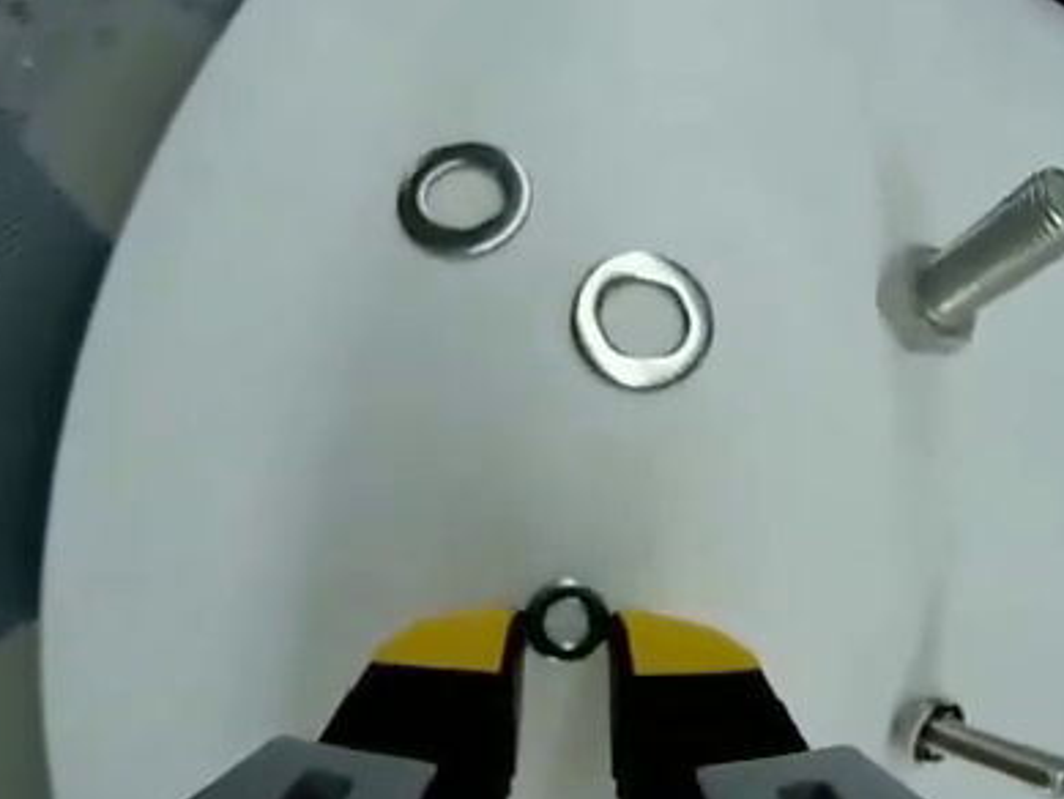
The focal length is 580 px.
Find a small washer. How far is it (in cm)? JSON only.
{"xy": [430, 236], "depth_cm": 14.7}
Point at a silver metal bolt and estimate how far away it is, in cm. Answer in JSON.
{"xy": [936, 291], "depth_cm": 12.7}
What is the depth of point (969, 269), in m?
0.113
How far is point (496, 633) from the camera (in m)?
0.096
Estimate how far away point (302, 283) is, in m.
0.145
